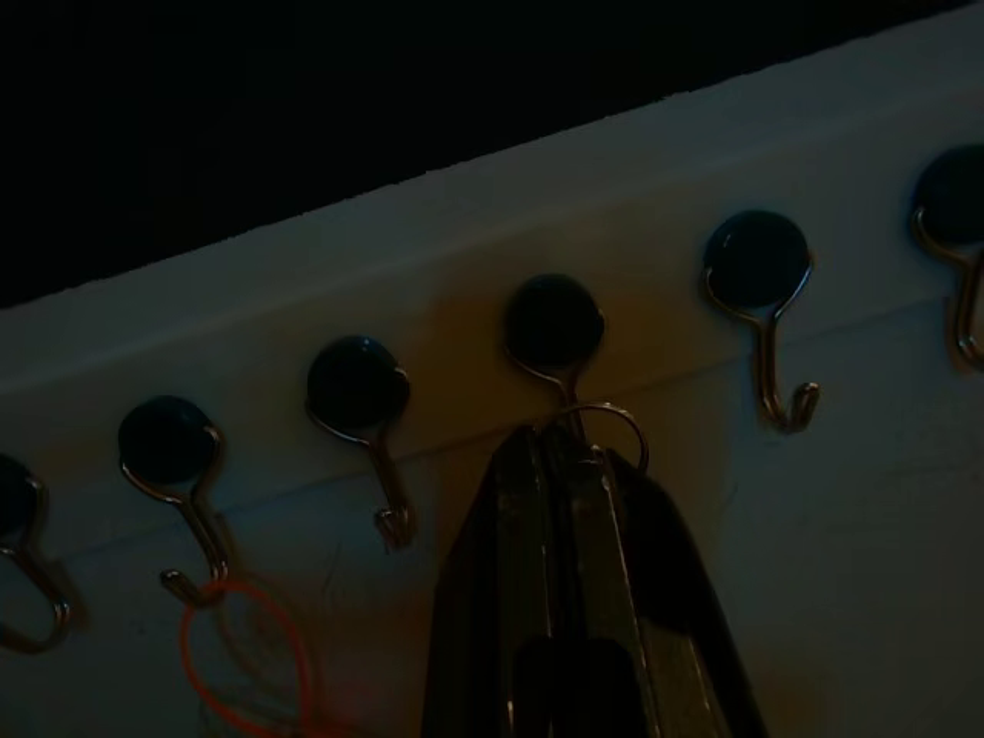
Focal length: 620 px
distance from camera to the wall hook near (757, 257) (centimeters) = 11.1
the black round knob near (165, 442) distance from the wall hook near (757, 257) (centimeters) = 11.5
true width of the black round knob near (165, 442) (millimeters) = 18
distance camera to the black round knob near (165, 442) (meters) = 0.117
